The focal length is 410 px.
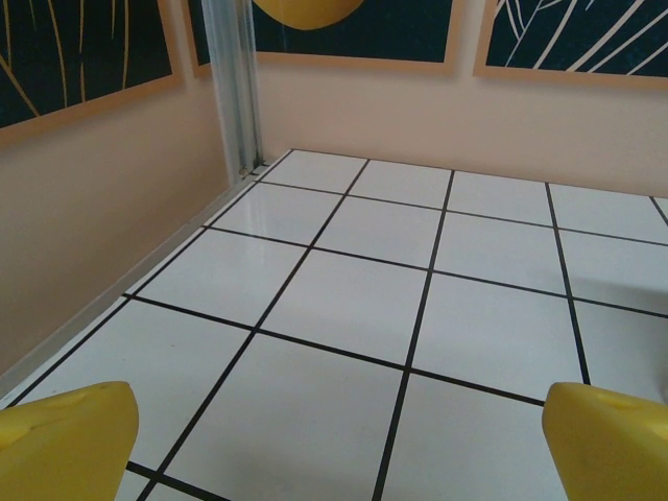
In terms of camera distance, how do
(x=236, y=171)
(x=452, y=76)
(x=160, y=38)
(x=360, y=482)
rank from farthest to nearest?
(x=236, y=171) → (x=452, y=76) → (x=160, y=38) → (x=360, y=482)

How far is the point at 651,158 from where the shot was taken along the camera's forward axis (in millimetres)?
411

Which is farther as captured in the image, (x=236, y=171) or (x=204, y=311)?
(x=236, y=171)

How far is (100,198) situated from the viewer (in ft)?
1.12

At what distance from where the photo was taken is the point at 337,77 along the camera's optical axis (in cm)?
46.8

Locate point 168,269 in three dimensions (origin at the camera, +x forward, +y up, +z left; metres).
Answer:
(0.321, -0.013, 0.127)

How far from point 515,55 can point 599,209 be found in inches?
6.76

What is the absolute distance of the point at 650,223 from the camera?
1.238ft

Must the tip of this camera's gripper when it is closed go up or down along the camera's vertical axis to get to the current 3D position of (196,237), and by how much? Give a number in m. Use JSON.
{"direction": "up", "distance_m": 0.048}

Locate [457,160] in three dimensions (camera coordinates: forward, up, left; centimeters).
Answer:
(47.6, 10.7, -14.5)

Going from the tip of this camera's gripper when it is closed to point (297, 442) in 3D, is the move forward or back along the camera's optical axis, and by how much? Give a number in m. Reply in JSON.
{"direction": "forward", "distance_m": 0.112}

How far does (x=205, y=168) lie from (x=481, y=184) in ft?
1.03

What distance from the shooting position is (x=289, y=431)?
0.21m

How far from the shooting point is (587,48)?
15.02 inches

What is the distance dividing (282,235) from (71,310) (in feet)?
0.60

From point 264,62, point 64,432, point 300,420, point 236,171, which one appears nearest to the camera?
point 64,432

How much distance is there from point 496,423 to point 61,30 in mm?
382

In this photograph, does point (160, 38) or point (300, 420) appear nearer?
point (300, 420)

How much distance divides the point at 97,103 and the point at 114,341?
199mm

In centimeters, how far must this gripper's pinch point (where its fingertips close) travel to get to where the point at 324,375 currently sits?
14.9

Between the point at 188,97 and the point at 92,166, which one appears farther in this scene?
the point at 188,97

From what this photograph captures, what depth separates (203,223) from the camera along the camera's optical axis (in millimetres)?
399

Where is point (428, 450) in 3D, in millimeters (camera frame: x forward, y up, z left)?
(201, -97, -47)

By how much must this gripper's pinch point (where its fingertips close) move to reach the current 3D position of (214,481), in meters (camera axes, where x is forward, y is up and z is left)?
(0.095, -0.071, 0.056)

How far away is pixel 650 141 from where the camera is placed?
1.324 feet

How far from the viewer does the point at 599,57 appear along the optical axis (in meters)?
0.38

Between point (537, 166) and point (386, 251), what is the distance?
230 millimetres
